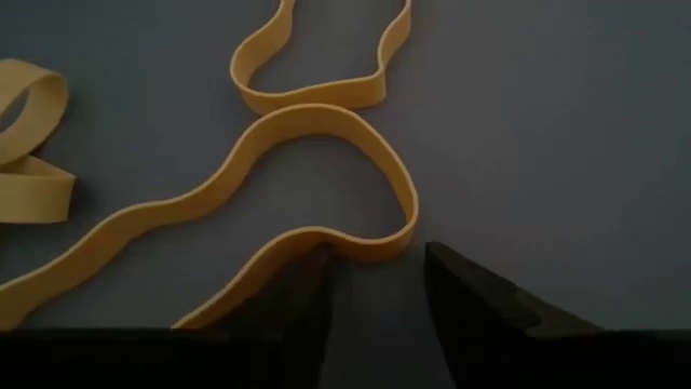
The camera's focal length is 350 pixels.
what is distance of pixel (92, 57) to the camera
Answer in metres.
It's 0.160 metres away.

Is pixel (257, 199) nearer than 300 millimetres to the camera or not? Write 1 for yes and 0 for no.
1

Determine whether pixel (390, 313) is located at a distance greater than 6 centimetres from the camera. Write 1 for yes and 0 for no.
1

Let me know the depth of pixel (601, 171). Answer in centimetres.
Its depth is about 10.8 centimetres.

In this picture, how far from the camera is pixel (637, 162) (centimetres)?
The depth is 10.8 centimetres.

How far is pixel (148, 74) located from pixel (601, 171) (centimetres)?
Straight line: 17.6 centimetres.

